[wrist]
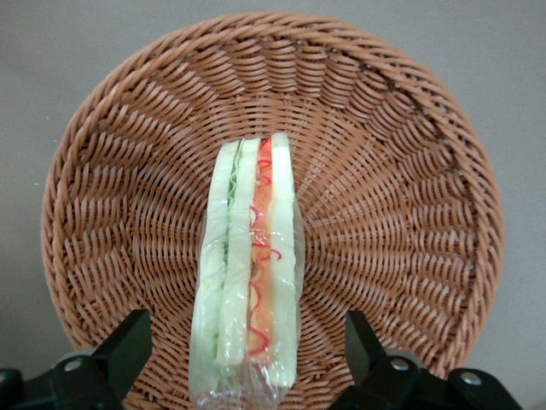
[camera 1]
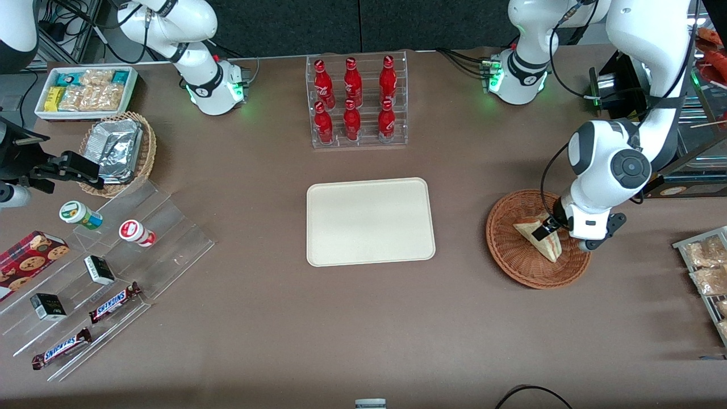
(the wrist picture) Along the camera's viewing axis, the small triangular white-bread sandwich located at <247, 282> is 15.7 cm out.
